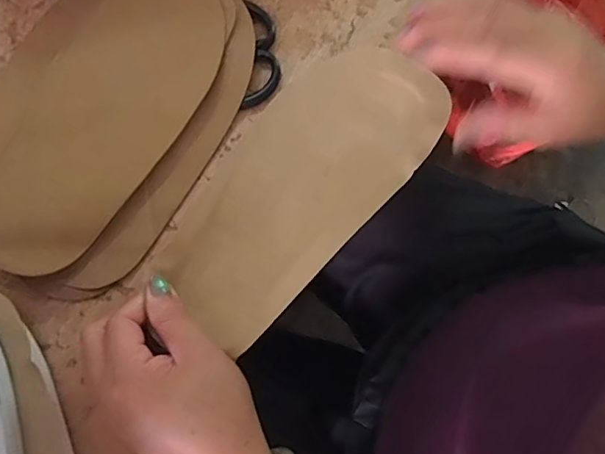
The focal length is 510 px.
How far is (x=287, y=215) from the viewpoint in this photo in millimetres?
344

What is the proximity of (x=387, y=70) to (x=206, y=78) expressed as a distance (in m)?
0.130

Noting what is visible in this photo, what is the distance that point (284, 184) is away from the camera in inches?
13.74

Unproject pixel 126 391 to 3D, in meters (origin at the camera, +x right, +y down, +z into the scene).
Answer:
(-0.094, 0.089, 0.274)

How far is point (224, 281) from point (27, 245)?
0.140 m

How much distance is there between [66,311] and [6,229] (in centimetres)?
6.8

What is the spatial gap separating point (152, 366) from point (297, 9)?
288 mm

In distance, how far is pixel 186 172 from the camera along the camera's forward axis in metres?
0.373

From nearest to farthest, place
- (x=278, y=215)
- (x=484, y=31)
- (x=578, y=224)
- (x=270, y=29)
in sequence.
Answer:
(x=484, y=31) < (x=278, y=215) < (x=270, y=29) < (x=578, y=224)

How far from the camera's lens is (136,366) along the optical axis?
27.8cm

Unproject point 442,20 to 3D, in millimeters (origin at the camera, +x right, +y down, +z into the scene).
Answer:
(83, -122, 301)

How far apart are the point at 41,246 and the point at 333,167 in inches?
8.10

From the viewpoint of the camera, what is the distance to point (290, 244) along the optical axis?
13.33 inches

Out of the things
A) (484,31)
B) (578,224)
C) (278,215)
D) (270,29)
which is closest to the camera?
(484,31)

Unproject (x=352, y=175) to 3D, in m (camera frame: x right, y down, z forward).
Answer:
(0.035, -0.035, 0.346)

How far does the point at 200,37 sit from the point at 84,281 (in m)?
0.194

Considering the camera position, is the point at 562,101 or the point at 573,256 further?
the point at 573,256

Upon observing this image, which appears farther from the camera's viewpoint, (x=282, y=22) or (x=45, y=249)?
(x=282, y=22)

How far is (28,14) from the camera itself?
0.412 m

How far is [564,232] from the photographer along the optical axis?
1.457ft

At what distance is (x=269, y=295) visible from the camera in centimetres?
32.5

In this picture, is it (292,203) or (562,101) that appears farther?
(292,203)

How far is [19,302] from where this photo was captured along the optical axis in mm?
362
